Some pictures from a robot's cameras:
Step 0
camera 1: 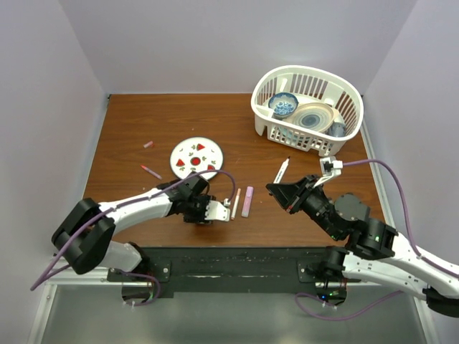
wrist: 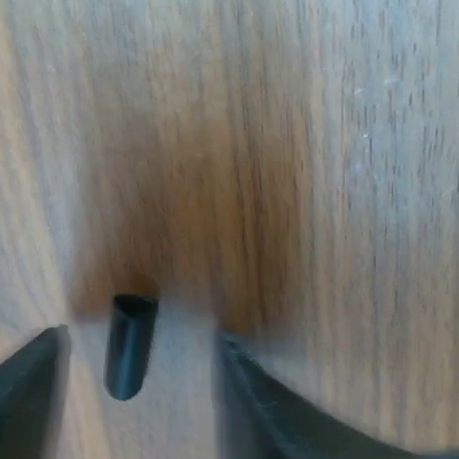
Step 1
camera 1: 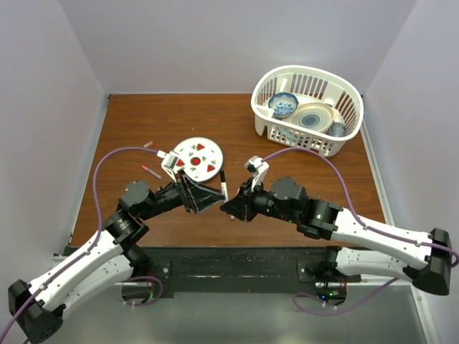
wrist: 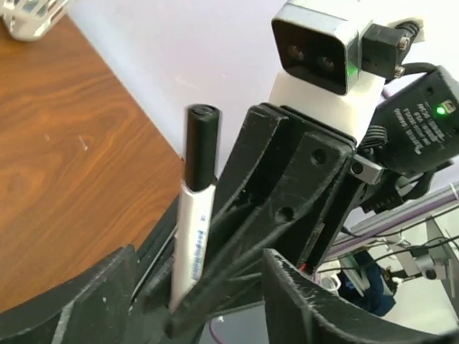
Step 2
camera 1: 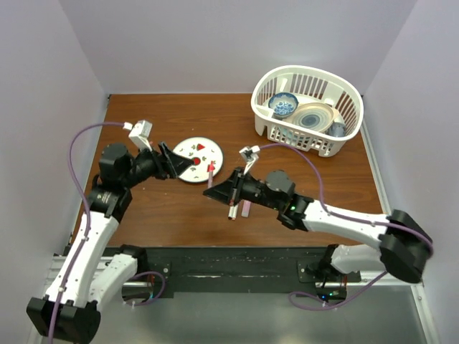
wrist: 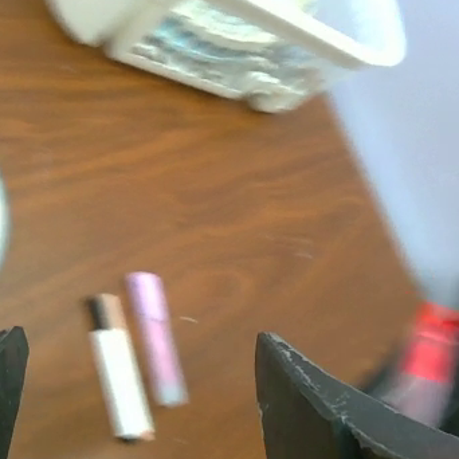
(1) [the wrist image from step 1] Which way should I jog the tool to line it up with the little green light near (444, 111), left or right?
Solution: right
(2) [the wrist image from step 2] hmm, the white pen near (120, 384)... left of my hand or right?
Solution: left
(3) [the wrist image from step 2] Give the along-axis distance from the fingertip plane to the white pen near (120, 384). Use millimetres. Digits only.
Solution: 125
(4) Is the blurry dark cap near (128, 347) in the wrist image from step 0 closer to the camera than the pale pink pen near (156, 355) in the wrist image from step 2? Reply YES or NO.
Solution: YES
